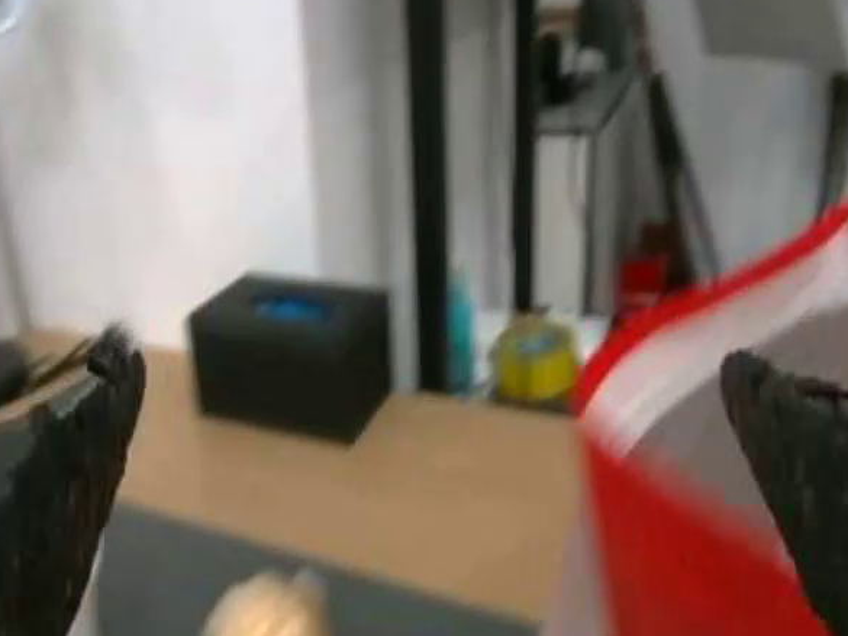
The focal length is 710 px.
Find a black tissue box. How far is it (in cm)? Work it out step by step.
Location: (292, 352)
Edge pixels: (190, 339), (389, 371)
Size in pixels = √((389 − 190)² + (371 − 339)²) = 202 px
Actual size ≈ 22.2 cm
Depth = focal length × actual size / size in pixels = 710 × 22.2 / 202 = 78.0 cm
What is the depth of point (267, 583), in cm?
48.3
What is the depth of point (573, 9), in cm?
260.0
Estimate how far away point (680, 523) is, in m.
0.14
